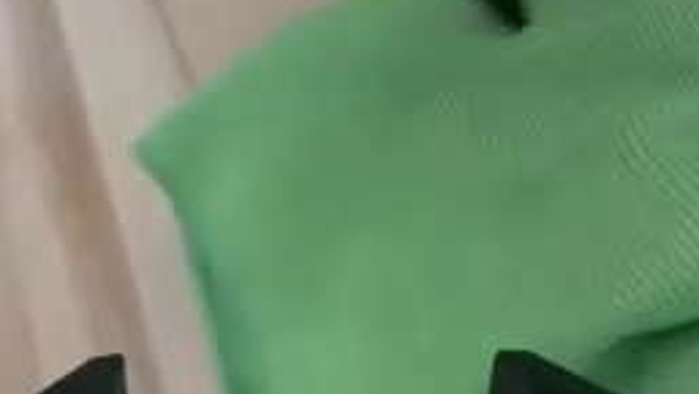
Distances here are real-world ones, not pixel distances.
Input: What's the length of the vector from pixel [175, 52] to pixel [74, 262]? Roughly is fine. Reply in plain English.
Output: The distance separating pixel [175, 52] and pixel [74, 262] is roughly 0.09 meters.
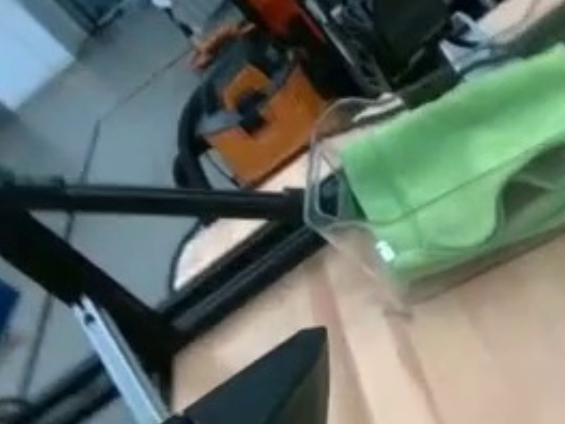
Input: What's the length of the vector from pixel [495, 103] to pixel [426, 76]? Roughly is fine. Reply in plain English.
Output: The distance separating pixel [495, 103] and pixel [426, 76] is roughly 0.09 meters.
